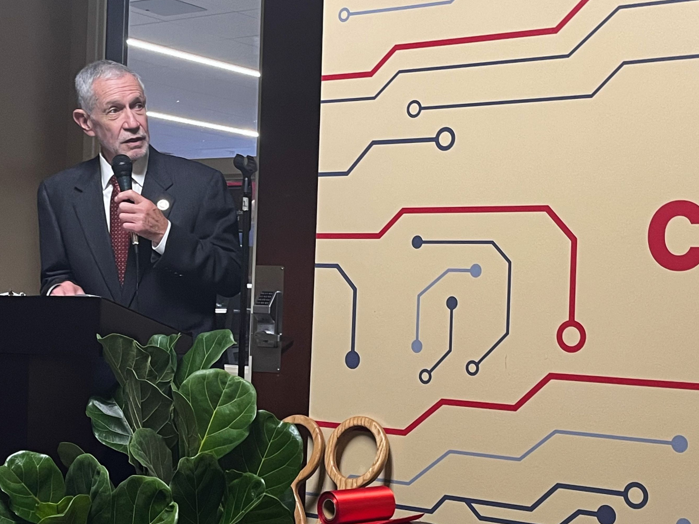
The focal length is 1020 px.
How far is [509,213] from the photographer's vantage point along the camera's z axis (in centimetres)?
213

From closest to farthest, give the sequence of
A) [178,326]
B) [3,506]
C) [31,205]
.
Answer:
[3,506]
[178,326]
[31,205]

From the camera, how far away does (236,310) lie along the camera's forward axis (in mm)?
4307

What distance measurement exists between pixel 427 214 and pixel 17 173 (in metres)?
2.62

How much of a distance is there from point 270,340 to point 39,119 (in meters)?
1.59

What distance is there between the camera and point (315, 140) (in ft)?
12.1

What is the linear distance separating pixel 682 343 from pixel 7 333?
1341 millimetres

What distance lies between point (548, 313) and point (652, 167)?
1.15ft

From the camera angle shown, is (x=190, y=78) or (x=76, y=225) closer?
(x=76, y=225)

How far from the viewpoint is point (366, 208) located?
90.3 inches

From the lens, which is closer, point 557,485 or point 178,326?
point 557,485

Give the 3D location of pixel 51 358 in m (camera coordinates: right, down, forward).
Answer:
(-0.64, 0.21, 2.15)

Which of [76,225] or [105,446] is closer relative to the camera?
[105,446]

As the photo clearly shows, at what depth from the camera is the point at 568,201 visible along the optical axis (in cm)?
207

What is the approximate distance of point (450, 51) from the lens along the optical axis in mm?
2206

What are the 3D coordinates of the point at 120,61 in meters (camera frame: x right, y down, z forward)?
(-1.02, -0.89, 4.47)

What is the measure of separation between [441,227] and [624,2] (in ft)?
1.91

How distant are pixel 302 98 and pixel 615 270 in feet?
6.41

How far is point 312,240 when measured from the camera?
12.0ft

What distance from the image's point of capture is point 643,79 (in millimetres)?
2011

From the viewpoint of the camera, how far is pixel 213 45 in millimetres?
4614

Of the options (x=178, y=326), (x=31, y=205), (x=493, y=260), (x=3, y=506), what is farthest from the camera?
(x=31, y=205)

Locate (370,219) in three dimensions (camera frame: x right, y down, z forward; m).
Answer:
(0.05, -0.10, 2.29)
